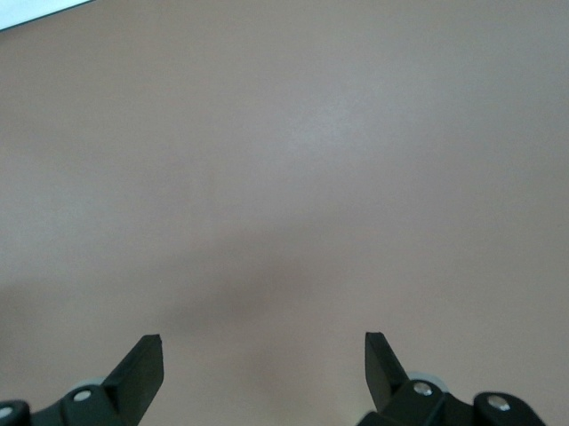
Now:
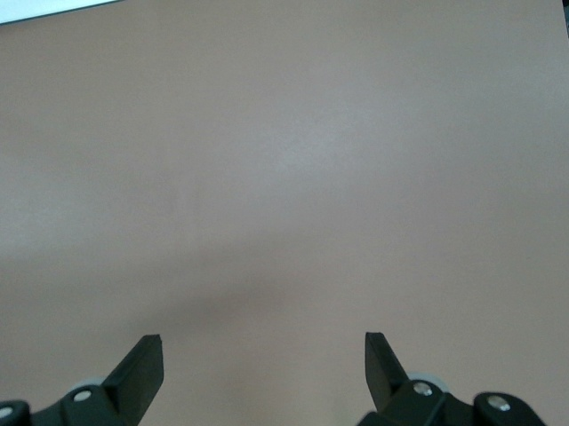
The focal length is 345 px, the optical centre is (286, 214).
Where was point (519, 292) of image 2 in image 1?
[551, 262]
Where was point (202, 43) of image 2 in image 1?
[203, 27]
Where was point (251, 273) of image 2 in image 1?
[268, 257]
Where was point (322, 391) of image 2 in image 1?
[347, 370]
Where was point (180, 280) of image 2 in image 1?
[200, 267]
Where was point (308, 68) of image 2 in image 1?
[312, 43]
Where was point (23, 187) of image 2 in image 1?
[45, 186]
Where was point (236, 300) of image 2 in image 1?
[256, 284]
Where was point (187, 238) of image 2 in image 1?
[203, 225]
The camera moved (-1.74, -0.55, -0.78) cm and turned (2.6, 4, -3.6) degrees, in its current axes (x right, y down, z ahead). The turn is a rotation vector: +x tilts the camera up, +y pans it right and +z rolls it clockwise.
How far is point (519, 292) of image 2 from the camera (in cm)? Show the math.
Match in image 1: (551, 262)
Lens distortion: small
Corrected for the turn = (551, 262) rotated by (-2.6, -4, 3.6) degrees = (513, 291)
Shift in x = 513 - 519 = -6 px, too small to triangulate
Estimated depth ≈ 65.7 cm
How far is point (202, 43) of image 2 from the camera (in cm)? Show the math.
Match in image 1: (203, 27)
Lens distortion: small
Corrected for the turn = (203, 27) rotated by (-2.6, -4, 3.6) degrees = (191, 38)
Shift in x = 191 - 202 = -11 px
Pixels from centre = 191 - 286 = -95 px
Depth = (focal length * move right - pixels from centre * move ahead) / shift = (345 * (-1.74) - (-95) * (-0.78)) / (-11) = (-600.3 - 74.1) / (-11) = -674.4 / (-11) = 61.3 cm
